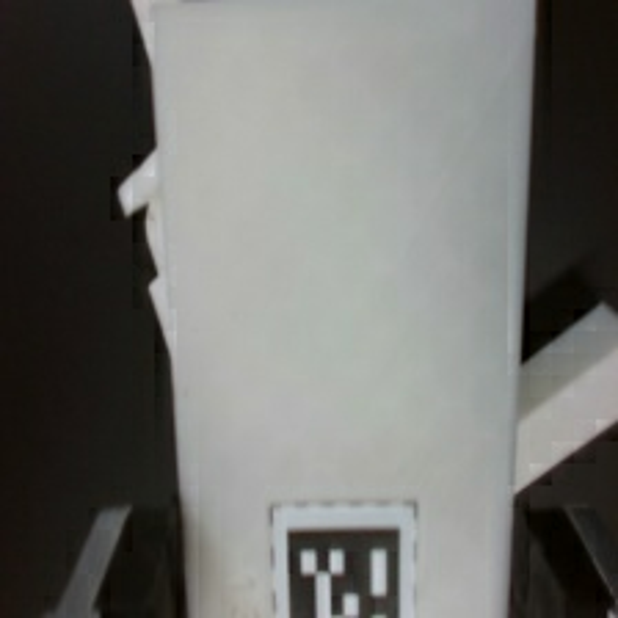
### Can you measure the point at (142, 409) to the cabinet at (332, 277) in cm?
21.6 cm

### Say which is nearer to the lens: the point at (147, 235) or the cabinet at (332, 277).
the cabinet at (332, 277)

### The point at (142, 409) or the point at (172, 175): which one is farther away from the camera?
the point at (142, 409)

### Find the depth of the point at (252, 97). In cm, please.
6.8 cm

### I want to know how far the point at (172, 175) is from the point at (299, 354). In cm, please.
2.6 cm

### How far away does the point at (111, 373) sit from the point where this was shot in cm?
25.4 cm

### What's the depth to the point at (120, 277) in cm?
24.5 cm

